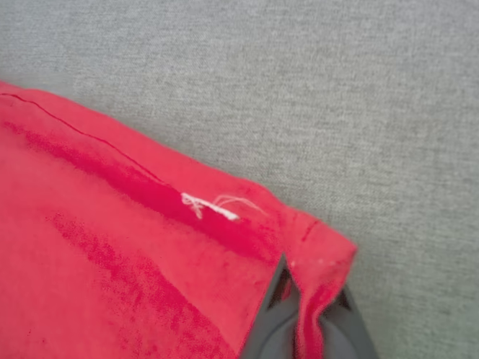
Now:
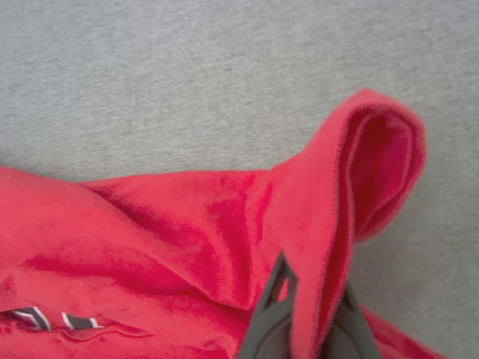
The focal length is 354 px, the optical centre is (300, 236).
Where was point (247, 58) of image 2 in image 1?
[476, 308]
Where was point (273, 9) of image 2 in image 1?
out of view
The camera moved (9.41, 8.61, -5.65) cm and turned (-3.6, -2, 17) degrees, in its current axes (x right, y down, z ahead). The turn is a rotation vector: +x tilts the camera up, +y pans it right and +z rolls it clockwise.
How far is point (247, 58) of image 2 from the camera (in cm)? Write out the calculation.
Match in image 1: (476, 308)
Lens distortion: small
Corrected for the turn = (476, 308) rotated by (3.6, 2, -17) degrees = (501, 230)
Disparity in x = 501 − 247 = 254 px
Pixels from centre = 501 − 300 = 201 px
Depth = (focal length × move right − pixels from centre × move ahead) ÷ disparity = (354 × 9.41 − 201 × (-5.65)) ÷ 254 = (3331.14 − (-1135.65)) ÷ 254 = 4466.79 ÷ 254 = 17.6 cm
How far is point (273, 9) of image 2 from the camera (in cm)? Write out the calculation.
Match in image 1: out of view, so can't triangulate
Estimated depth ≈ 17.4 cm
